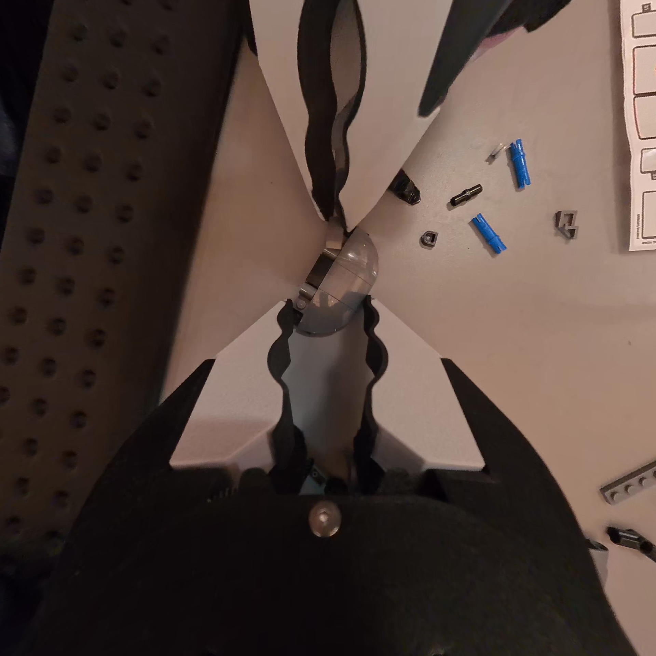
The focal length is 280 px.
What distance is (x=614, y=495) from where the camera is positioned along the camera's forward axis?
0.143m

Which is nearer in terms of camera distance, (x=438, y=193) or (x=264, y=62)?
(x=264, y=62)

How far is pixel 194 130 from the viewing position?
147 millimetres

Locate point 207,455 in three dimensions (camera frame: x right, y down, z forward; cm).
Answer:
(-2.8, 2.9, 6.4)

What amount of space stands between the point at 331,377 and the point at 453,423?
9.1 centimetres

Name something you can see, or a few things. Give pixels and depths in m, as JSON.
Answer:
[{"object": "instruction sheet", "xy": [639, 124], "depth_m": 0.143}, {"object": "black pin", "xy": [465, 194], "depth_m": 0.147}, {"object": "pale table", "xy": [497, 319], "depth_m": 0.152}, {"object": "small grey bracket", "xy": [567, 227], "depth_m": 0.145}, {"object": "dark board", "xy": [89, 248], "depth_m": 0.143}, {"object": "small grey model", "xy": [340, 280], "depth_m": 0.144}]

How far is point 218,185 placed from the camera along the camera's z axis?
16.1 centimetres

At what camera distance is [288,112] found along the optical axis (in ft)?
0.330

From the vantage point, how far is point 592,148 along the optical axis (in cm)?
14.8

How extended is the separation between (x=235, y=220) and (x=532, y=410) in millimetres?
198

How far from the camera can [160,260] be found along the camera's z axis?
0.483 ft

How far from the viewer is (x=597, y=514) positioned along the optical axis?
0.486ft

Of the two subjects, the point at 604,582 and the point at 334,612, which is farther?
the point at 604,582

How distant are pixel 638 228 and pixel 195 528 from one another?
22.4 centimetres

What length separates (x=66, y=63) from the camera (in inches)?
5.65

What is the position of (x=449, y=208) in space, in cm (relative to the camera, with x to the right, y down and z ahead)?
(6.8, -6.6, 15.3)

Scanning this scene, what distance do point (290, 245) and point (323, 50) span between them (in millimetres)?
83
